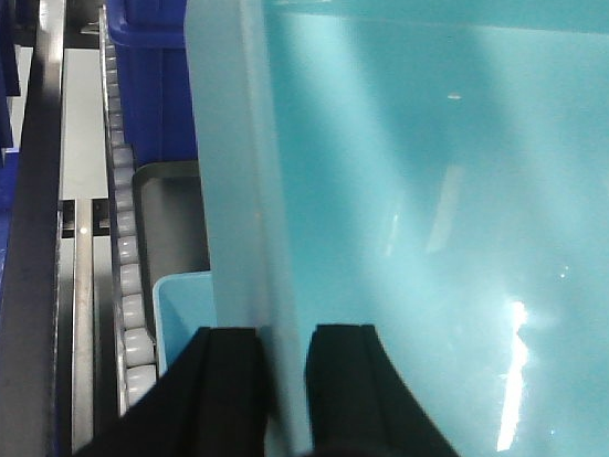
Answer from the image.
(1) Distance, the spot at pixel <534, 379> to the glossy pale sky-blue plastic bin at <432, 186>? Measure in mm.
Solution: 81mm
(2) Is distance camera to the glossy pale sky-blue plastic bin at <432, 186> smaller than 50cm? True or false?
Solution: true
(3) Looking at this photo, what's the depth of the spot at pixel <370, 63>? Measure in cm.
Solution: 22.7cm
